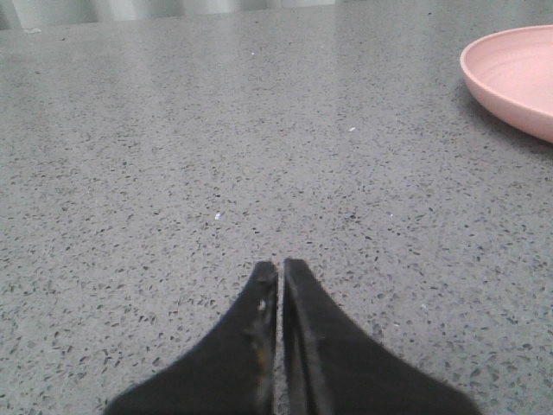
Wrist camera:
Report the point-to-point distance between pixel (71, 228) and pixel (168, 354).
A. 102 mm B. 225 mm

A

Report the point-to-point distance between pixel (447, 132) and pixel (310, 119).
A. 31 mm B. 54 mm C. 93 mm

C

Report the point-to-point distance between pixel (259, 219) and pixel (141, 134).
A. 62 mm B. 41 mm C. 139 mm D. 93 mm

C

